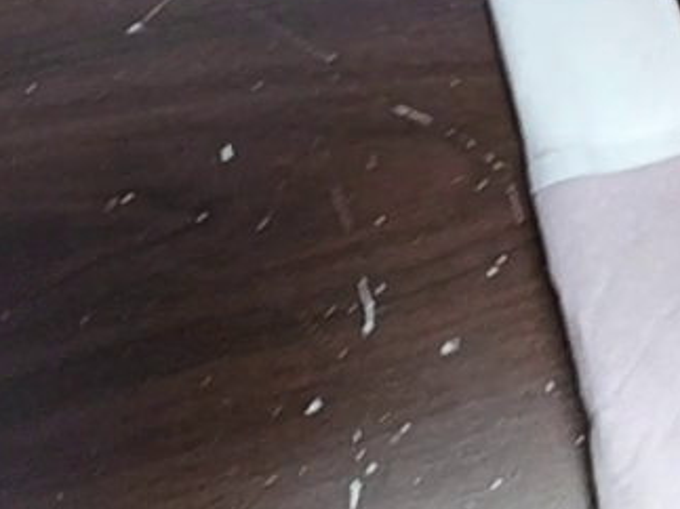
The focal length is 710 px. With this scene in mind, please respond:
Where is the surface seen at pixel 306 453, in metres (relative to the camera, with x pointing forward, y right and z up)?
(0.204, -0.011, -0.058)

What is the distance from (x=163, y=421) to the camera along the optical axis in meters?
0.203

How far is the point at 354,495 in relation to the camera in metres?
0.203

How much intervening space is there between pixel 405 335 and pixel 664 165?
0.100 meters

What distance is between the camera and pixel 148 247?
8.33 inches

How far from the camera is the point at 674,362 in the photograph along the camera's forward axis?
0.200m

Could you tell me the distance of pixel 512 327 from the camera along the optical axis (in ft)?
0.703

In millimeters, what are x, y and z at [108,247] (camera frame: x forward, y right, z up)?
(211, -71, 1)

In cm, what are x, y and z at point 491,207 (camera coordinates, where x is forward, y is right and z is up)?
(22.1, 4.8, 1.5)

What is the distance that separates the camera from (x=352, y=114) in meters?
0.222

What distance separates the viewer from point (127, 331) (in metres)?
0.207

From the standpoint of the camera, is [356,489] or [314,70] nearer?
[356,489]

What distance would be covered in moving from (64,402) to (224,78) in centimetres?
11.2

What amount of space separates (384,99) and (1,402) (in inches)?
6.10

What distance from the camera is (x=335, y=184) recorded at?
21.8 centimetres

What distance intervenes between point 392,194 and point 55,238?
107mm

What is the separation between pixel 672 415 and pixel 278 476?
12.0 centimetres

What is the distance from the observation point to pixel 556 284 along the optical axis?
209 millimetres

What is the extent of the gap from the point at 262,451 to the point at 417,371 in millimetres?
52

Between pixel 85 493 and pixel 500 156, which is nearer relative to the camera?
pixel 85 493
